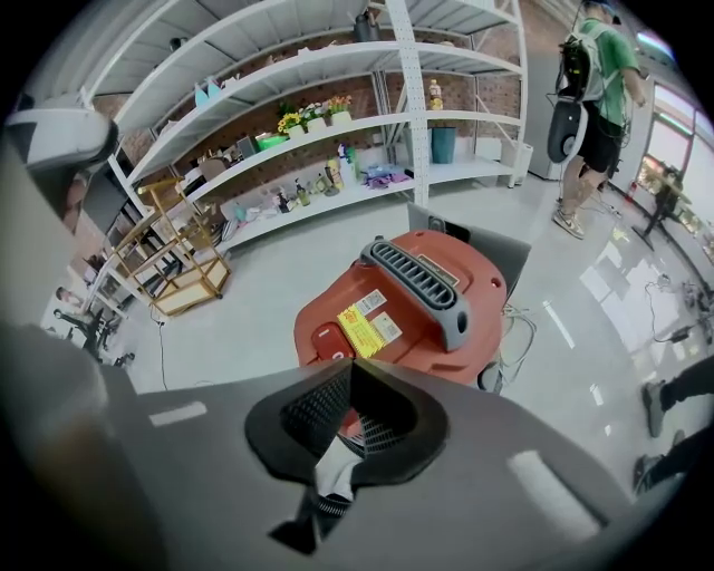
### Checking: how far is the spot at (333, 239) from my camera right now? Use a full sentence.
The distance from the camera to the spot at (333, 239) is 39.6 in.

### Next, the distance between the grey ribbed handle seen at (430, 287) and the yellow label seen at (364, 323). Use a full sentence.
Between the grey ribbed handle seen at (430, 287) and the yellow label seen at (364, 323), the distance is 2.9 in.

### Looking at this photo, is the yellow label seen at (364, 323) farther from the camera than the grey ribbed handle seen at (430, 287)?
Yes.

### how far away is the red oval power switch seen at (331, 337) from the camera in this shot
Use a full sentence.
The red oval power switch seen at (331, 337) has a depth from the camera of 6.5 in.

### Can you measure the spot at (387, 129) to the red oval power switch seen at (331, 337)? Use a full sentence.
The 3D distance between the spot at (387, 129) and the red oval power switch seen at (331, 337) comes to 63.4 in.

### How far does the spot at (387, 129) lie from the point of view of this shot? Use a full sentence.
The distance from the camera to the spot at (387, 129) comes out to 42.4 in.

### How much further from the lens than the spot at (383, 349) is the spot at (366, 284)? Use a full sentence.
Subtracting the depth of the spot at (383, 349) from that of the spot at (366, 284) gives 2.0 in.

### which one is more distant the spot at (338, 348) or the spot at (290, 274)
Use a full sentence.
Between the spot at (338, 348) and the spot at (290, 274), the more distant from the lens is the spot at (290, 274).

